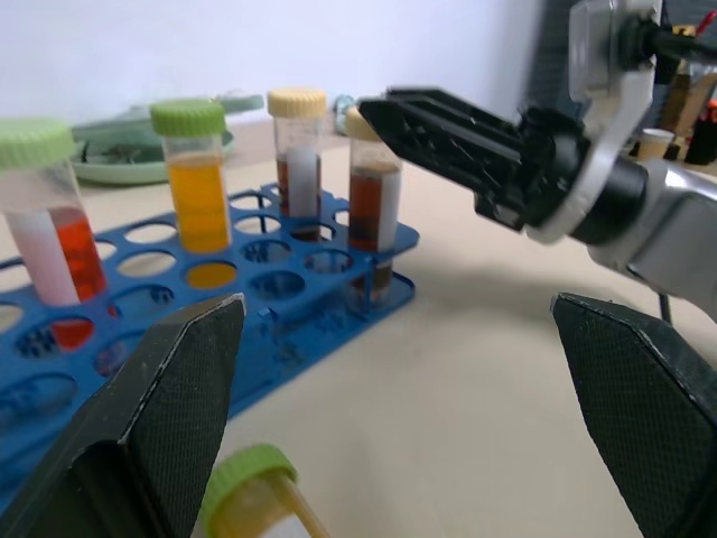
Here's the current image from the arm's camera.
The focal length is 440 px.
camera-nearest of the surface at (310, 240) and the surface at (561, 333): surface at (561, 333)
more distant of the surface at (421, 382) / the surface at (232, 470): surface at (421, 382)
distance from the surface at (257, 497) to the surface at (310, 240) (cm): 16.7
z offset the surface at (667, 163) from the surface at (257, 497) (cm): 7.5
range to the surface at (692, 360) (cm): 6.7
straight-line distance the surface at (421, 382) to the surface at (667, 163) (cm): 16.3
the surface at (561, 333) / the surface at (692, 360) distance (cm): 3.2
